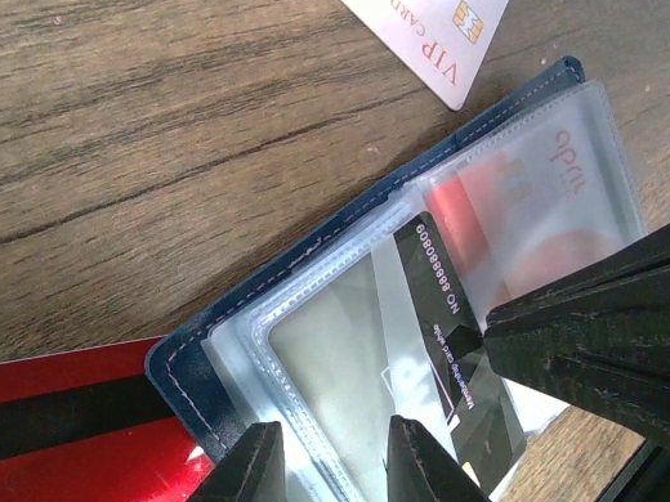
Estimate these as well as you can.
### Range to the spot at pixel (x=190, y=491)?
About 11.2 centimetres.

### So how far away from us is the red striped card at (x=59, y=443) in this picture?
About 9.8 centimetres.

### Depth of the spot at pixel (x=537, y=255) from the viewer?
About 15.5 centimetres.

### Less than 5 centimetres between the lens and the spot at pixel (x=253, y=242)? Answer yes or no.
No.

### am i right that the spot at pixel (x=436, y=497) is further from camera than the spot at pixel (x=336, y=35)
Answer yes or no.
No.

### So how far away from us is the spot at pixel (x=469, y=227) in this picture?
About 14.1 centimetres.

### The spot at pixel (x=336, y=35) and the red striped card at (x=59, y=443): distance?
About 11.4 centimetres.

